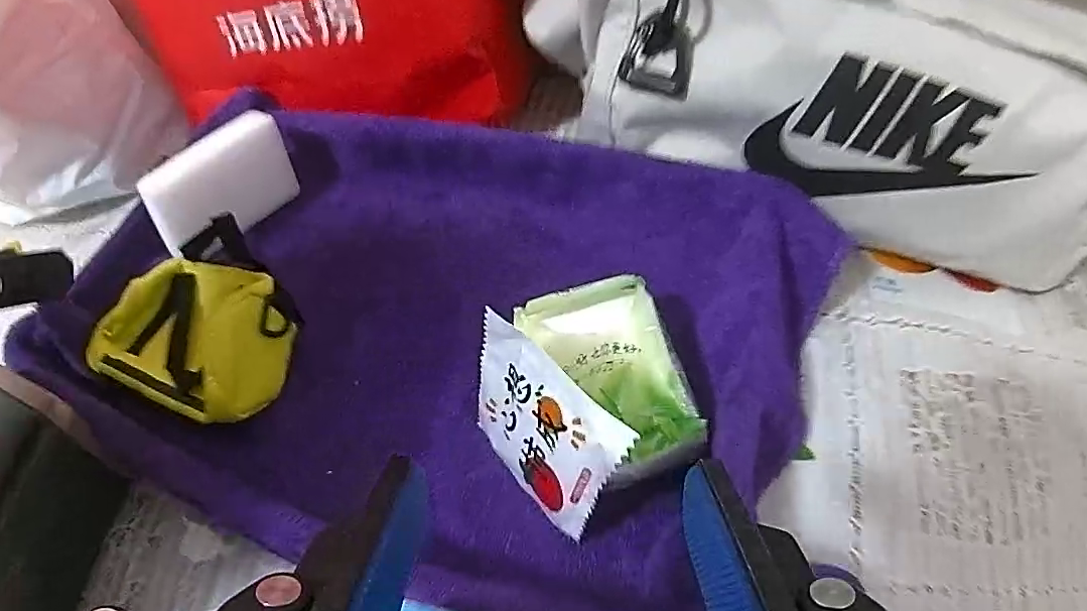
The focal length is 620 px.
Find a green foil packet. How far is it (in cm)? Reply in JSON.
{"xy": [605, 335], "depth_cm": 22.6}
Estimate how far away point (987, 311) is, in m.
0.259
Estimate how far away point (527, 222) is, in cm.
30.0
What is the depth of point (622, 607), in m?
0.179
